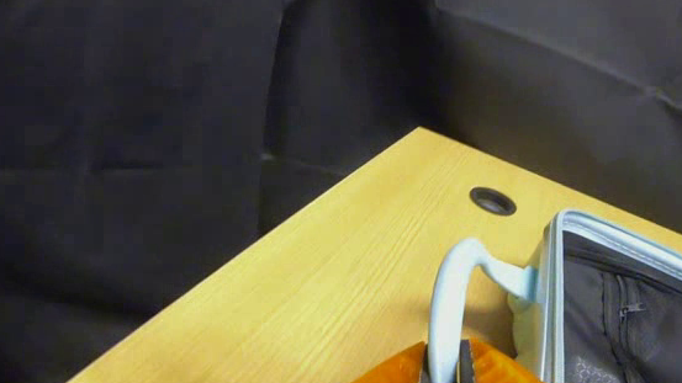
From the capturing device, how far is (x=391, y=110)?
0.541m

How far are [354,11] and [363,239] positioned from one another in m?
0.382

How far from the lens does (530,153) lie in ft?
1.546

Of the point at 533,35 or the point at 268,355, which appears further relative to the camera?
the point at 533,35

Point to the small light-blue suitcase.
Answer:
(655,346)

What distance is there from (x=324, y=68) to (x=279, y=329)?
446 millimetres

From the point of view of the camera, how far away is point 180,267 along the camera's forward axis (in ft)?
2.048

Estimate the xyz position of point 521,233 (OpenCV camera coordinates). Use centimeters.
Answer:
(16.5, 4.6, 33.3)

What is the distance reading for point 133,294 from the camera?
62.2 centimetres

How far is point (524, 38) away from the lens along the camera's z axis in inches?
16.24

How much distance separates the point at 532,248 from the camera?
12.39 inches

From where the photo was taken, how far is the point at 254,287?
22.6 centimetres

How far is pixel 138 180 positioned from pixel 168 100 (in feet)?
0.453

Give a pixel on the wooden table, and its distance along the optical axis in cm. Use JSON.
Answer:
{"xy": [262, 336], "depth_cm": 19.6}

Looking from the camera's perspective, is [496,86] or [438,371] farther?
[496,86]

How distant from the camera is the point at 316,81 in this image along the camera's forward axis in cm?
55.8

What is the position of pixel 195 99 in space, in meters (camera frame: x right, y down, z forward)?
(-0.204, -0.135, 0.494)

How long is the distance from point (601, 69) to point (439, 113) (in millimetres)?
228
